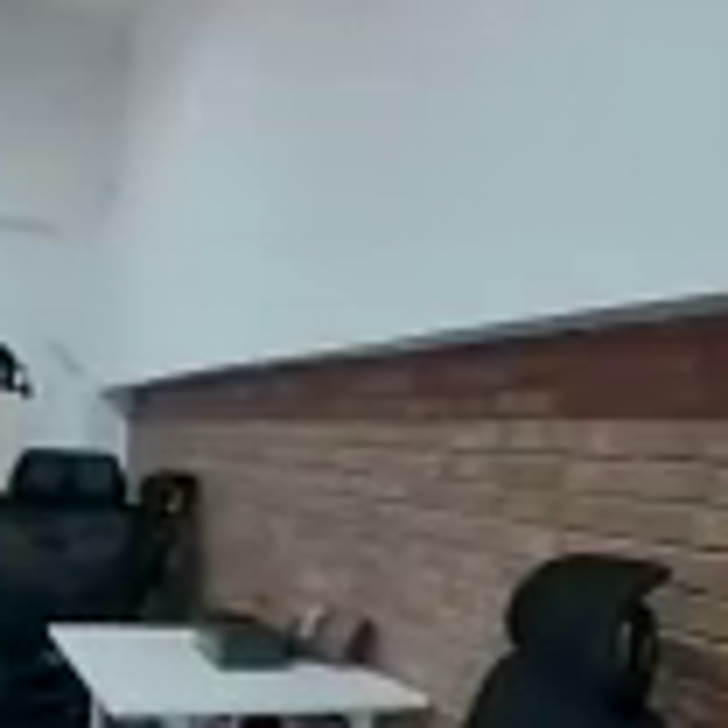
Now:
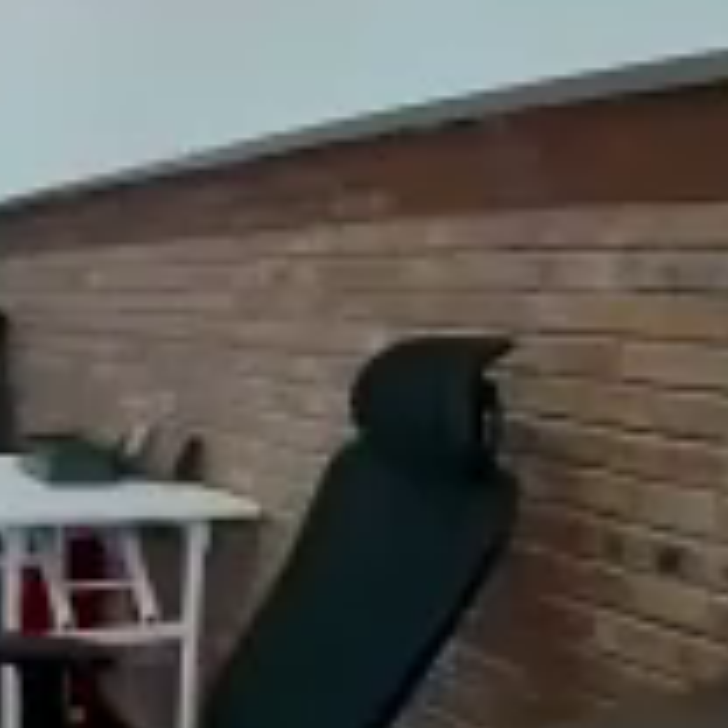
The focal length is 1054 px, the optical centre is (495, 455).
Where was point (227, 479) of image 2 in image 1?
[397, 667]
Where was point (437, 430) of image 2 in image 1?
[590, 655]
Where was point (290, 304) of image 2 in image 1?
[459, 498]
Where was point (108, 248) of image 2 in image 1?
[292, 424]
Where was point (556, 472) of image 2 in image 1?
[720, 699]
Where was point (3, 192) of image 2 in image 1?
[195, 363]
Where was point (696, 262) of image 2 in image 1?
out of view
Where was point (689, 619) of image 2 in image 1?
out of view
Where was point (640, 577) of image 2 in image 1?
out of view
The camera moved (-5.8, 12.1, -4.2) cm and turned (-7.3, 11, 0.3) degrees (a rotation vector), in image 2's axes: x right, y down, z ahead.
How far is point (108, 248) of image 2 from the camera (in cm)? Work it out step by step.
In image 1: (292, 424)
Lens distortion: too large to triangulate
Estimated depth ≈ 266.5 cm
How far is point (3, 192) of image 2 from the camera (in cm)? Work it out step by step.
In image 1: (195, 363)
Lens distortion: too large to triangulate
Estimated depth ≈ 295.9 cm
